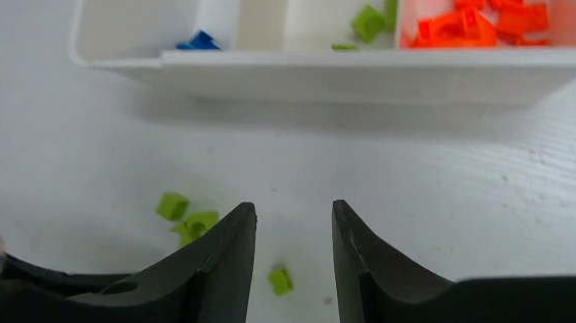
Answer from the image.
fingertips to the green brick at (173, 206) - 6.1 inches
